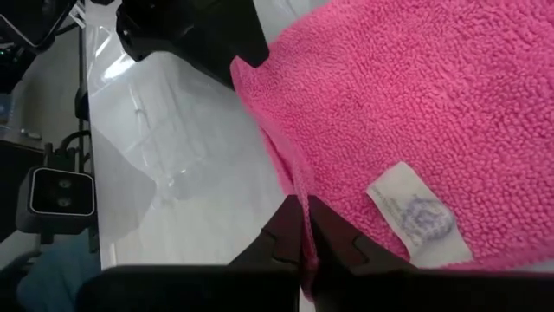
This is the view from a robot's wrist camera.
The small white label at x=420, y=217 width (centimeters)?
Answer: approx. 2.3 cm
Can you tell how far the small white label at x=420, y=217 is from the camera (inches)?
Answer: approx. 4.7 in
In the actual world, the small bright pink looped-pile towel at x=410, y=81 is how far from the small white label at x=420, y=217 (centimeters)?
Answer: approx. 6.8 cm
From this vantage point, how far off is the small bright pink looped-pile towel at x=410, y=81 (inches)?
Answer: approx. 5.5 in
